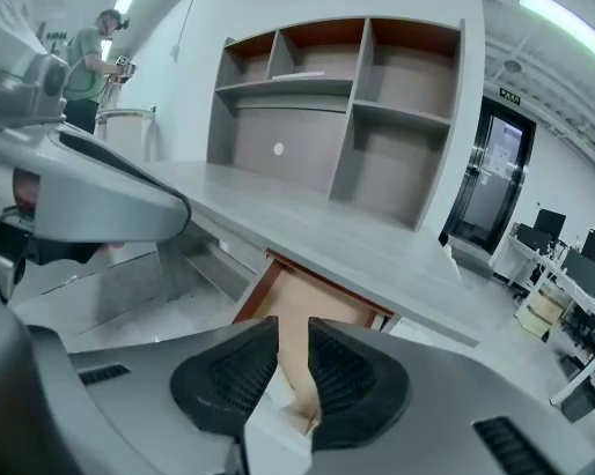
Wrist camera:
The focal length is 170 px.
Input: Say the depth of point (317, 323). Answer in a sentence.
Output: As far as I can tell, point (317, 323) is 104 mm from the camera.
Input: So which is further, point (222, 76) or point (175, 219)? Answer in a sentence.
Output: Ranking point (222, 76) and point (175, 219) by depth, the farther comes out as point (222, 76).
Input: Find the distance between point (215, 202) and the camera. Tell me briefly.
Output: From the lens, point (215, 202) is about 285 mm away.
